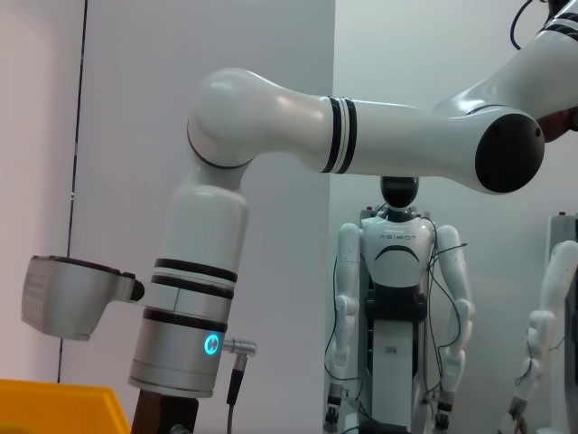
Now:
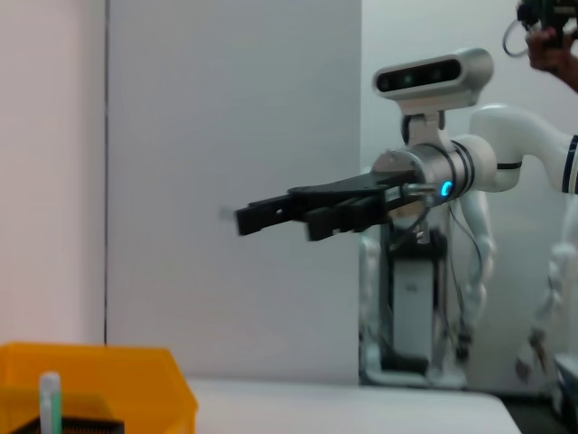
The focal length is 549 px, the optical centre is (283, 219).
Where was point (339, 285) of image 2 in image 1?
[304, 332]
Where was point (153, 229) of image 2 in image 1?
[115, 269]
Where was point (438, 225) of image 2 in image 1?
[417, 285]
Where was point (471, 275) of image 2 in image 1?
[451, 338]
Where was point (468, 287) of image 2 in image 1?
[447, 350]
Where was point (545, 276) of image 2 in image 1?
[524, 342]
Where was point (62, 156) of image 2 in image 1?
[24, 190]
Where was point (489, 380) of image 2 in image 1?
out of view
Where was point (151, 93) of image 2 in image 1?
[122, 132]
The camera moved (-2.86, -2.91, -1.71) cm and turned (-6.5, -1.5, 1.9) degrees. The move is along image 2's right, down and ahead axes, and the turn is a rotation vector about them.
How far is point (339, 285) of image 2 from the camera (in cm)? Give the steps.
Match in image 1: (304, 332)
Lens distortion: small
Corrected for the turn = (304, 332) rotated by (6.5, 1.5, -1.9) degrees = (321, 267)
Shift in x = 321 − 339 = -18 px
Pixels from centre = 321 − 283 = 38 px
Depth = (focal length × move right − pixels from centre × move ahead) ÷ shift = (549 × (-2.86) − 38 × (-1.71)) ÷ (-18) = (-1570.14 − (-64.98)) ÷ (-18) = -1505.16 ÷ (-18) = 83.6 cm
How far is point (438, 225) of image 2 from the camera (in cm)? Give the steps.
Match in image 1: (417, 285)
Lens distortion: small
Corrected for the turn = (417, 285) rotated by (6.5, 1.5, -1.9) degrees = (432, 218)
Shift in y = 218 − 225 = -7 px, too small to triangulate
Depth ≈ 241.2 cm
